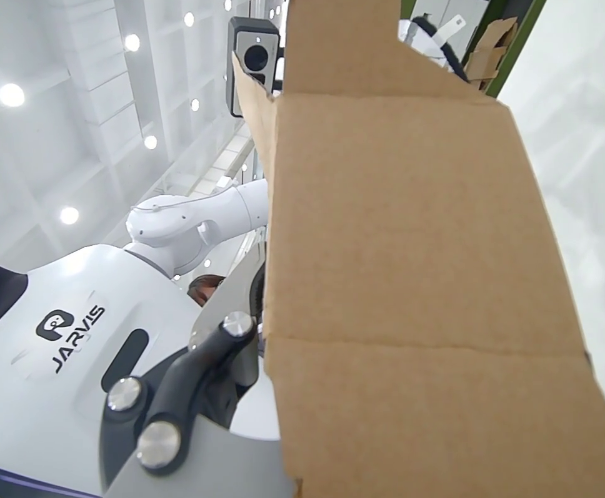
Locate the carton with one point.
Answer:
(412, 248)

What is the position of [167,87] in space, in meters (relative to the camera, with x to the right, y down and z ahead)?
(-2.414, -2.854, 4.904)

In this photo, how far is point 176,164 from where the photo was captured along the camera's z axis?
18.401ft

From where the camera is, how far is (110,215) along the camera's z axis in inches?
179.16

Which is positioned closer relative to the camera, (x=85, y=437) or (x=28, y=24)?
(x=85, y=437)

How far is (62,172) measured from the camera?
12.695 ft

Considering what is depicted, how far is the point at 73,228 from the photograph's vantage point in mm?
4043

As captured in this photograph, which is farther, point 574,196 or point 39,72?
point 39,72

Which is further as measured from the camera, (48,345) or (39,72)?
(39,72)

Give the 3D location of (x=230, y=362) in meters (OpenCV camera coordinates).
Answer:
(-0.020, 0.030, 0.078)

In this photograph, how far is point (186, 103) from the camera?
5437mm

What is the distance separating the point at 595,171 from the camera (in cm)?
26.3

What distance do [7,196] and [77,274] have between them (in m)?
4.632

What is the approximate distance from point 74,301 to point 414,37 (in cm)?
40.9

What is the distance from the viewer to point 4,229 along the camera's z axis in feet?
11.008

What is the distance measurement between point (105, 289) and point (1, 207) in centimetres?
466.7

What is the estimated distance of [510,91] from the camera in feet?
1.374

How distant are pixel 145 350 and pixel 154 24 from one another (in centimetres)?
584.6
